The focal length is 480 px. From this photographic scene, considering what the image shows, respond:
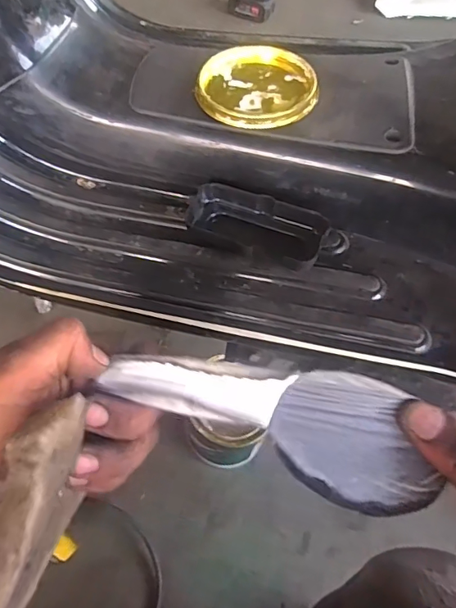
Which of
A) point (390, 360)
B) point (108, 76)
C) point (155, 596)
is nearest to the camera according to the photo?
point (390, 360)

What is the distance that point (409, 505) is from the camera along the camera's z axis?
211 millimetres

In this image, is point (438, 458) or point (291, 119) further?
point (291, 119)

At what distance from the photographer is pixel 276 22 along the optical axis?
47.21 inches

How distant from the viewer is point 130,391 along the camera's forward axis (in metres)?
0.230

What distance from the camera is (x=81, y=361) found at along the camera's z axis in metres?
0.223

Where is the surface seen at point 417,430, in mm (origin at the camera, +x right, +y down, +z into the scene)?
(82, 53, 220)

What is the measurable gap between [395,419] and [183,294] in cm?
19.5

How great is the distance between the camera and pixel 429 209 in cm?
36.1

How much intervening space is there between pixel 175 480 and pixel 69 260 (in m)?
0.379

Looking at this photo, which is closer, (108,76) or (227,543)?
(108,76)

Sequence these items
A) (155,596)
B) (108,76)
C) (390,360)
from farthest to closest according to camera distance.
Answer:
(155,596) > (108,76) > (390,360)

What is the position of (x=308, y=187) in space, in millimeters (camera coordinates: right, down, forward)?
(66, -97, 388)

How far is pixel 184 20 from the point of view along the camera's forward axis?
4.265 ft

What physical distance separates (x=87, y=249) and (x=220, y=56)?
0.206m

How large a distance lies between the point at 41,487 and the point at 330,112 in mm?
336

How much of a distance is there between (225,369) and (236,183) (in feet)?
0.730

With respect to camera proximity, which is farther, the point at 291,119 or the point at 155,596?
the point at 155,596

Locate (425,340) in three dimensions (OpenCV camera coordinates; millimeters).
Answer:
(139, 24, 351)

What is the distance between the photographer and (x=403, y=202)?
0.366 metres

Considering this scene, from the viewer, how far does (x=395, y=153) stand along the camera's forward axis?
0.361 m

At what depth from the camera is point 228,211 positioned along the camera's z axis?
0.392 meters

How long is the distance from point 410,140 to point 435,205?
5.4cm
